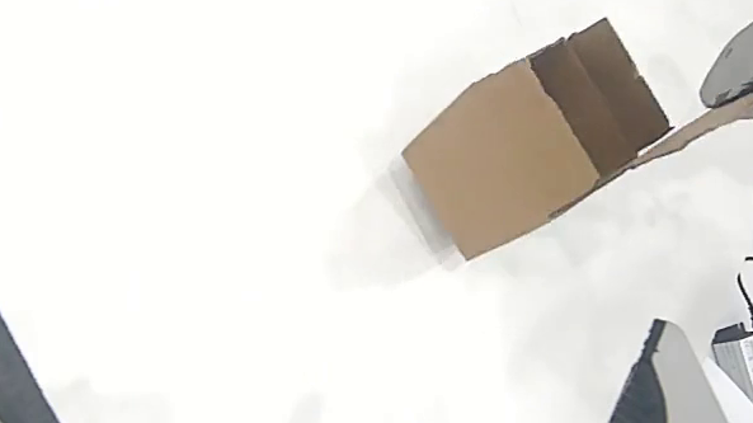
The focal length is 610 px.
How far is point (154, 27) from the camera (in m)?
0.345
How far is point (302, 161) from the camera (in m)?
0.370
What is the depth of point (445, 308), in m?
0.394
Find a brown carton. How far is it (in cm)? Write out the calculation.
Position in the image: (519, 165)
Edge pixels: (487, 75), (566, 211)
Apparent span = √((566 - 487)² + (211 - 75)²) = 157 px
Real span ≈ 8.4 cm
Depth = focal length × real span / apparent span = 610 × 8.4 / 157 = 32.6 cm
